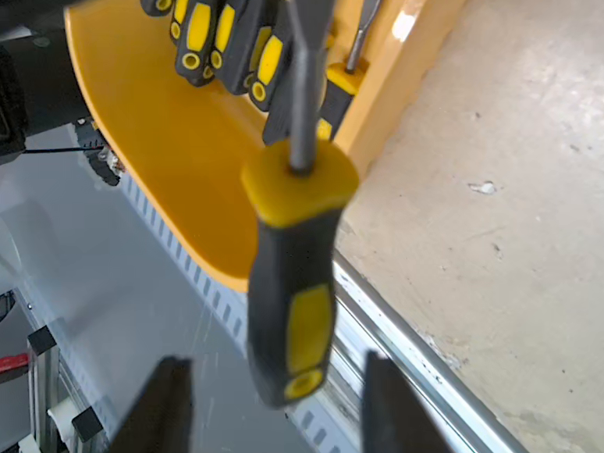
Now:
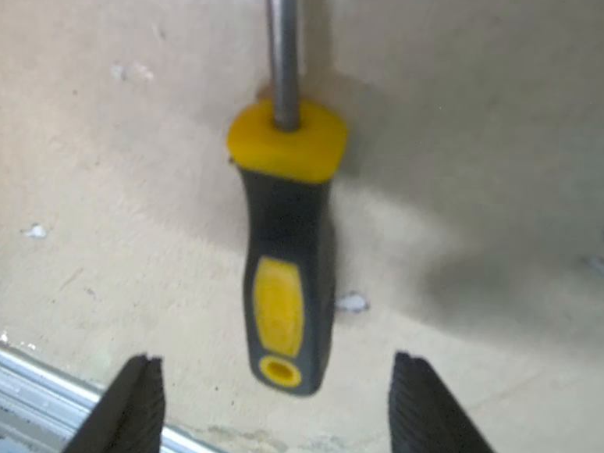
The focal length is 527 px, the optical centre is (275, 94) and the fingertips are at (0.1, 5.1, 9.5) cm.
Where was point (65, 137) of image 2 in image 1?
[575, 124]
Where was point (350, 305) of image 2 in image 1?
out of view
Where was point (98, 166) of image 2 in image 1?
[589, 150]
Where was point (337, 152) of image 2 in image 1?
out of view
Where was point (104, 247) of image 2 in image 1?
[540, 214]
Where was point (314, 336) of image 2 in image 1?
out of view
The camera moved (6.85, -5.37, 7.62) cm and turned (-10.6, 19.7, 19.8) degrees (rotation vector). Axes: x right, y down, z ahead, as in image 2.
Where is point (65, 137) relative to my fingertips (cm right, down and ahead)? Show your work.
In image 1: (575, 124)
Lens distortion: small
Without the rotation = (575, 124) rotated by (10.6, -19.7, -19.8) degrees = (351, -35)
Disparity in x = 351 - 65 = 286 px
Pixels from centre = 351 - 275 = 76 px
Depth = (focal length * move right - pixels from centre * move ahead) / disparity = (527 * 6.85 - 76 * 7.62) / 286 = (3609.95 - 579.12) / 286 = 3030.83 / 286 = 10.6 cm
Right of the camera = (x - centre x) * depth / focal length = (65 - 275) * 10.6 / 527 = -4.2 cm
Down from the camera = (y - centre y) * depth / focal length = (137 - 94) * 10.6 / 527 = 0.9 cm
From the fingertips = (right, down, depth) - fingertips = (-4.2, 0.9, 10.6) - (0.1, 5.1, 9.5) = (-4.3, -4.2, 1.1) cm
Between the fingers? no
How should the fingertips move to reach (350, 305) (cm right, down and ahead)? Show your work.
In image 1: out of view, so can't triangulate
Depth by eye: about 10.7 cm
Right of the camera: about 1.5 cm
Down from the camera: about 4.0 cm
From the fingertips = (right, down, depth) - fingertips = (1.5, 4.0, 10.7) - (0.1, 5.1, 9.5) = (1.4, -1.1, 1.2) cm
Between the fingers? no
